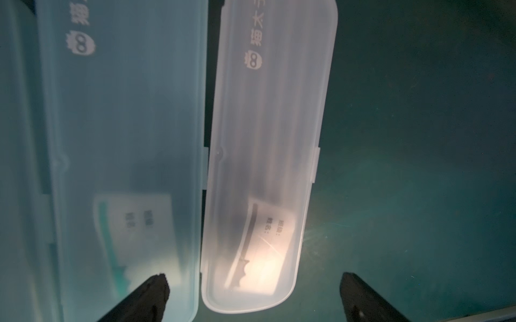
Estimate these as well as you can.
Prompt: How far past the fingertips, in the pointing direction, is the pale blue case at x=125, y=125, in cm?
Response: About 3.3 cm.

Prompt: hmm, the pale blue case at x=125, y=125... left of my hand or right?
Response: Left, as far as I can tell.

